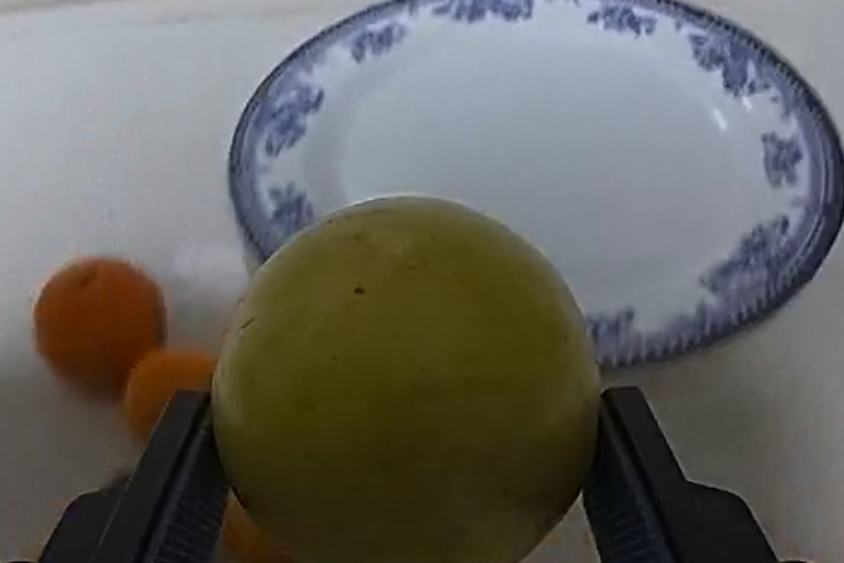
The large yellow-green fruit located at (403, 390) less wide than 3 inches? True or false?
true
Depth reading at the large yellow-green fruit located at (403, 390), in inches?
3.6 inches
